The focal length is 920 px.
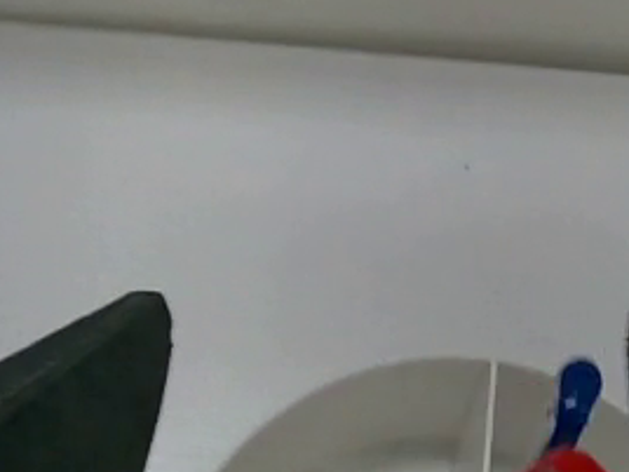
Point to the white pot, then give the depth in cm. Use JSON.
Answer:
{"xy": [301, 461], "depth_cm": 24.0}

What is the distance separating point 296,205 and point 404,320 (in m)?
0.065

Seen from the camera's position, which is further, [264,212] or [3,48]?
[3,48]

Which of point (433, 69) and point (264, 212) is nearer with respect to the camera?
point (264, 212)

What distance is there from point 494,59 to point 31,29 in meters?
0.204

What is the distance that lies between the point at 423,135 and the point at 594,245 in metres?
0.085

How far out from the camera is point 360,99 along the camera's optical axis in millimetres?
396

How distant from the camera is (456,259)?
1.178 feet

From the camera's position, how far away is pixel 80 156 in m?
0.383

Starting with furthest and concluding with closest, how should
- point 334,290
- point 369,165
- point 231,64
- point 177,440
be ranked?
point 231,64 → point 369,165 → point 334,290 → point 177,440

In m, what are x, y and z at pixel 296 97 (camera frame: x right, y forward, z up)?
(-0.007, 0.397, 0.060)

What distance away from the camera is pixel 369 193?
1.226ft

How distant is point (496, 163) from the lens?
38.1cm

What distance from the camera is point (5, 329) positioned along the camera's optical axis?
1.135 feet

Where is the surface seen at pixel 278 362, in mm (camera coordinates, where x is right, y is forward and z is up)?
(-12, 339, -46)

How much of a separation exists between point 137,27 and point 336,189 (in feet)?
0.392

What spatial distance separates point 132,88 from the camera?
0.398 m

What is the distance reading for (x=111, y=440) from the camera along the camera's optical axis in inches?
5.01
